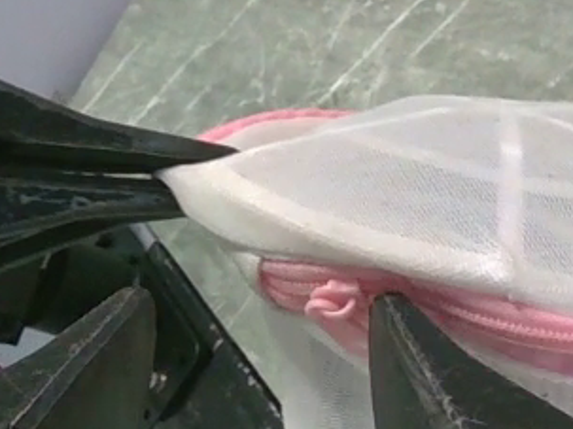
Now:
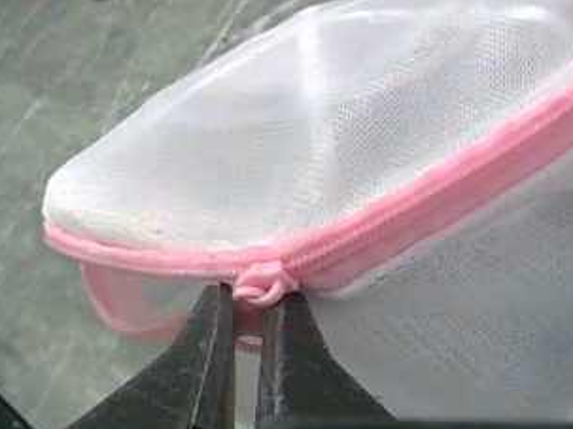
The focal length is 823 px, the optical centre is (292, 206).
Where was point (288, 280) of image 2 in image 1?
moved
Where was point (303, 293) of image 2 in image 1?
moved
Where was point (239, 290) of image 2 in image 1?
moved
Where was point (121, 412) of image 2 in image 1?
on the gripper
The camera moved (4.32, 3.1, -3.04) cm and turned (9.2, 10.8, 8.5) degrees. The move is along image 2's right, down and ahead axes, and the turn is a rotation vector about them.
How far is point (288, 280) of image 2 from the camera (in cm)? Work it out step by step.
Match in image 1: it moved, so can't triangulate
Depth by eye ≈ 13.5 cm
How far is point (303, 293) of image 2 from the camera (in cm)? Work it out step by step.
Match in image 1: it moved, so can't triangulate
Depth by eye ≈ 13.9 cm
